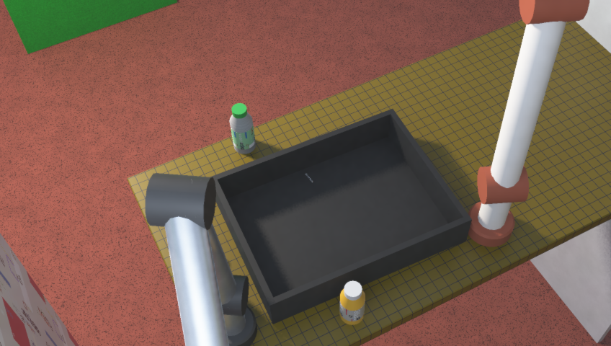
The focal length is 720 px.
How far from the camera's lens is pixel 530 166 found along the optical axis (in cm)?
147.6

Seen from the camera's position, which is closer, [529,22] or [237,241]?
[529,22]

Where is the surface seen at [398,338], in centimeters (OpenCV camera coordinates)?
(28.8, 51.1, 223.6)

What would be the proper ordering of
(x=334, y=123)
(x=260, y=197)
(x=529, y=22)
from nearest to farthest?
(x=529, y=22)
(x=260, y=197)
(x=334, y=123)

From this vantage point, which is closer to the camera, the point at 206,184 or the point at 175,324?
the point at 206,184

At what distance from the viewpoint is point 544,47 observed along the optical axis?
1.005 metres

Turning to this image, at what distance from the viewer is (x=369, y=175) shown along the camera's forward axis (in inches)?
57.95

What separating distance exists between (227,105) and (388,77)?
1297 mm

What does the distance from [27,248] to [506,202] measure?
179.1 centimetres

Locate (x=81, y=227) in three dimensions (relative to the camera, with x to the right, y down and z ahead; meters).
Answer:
(-0.779, 0.189, 2.518)

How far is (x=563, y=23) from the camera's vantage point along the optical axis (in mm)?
981

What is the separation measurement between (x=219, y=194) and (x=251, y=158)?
0.167m

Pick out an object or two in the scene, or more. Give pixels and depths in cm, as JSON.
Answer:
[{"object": "bottle", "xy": [242, 129], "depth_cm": 145.5}]

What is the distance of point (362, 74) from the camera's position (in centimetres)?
291.2

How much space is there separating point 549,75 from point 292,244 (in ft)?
1.882

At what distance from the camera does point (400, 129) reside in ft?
4.770

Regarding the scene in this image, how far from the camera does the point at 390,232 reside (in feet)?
4.559

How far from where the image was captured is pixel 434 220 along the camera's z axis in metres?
1.403
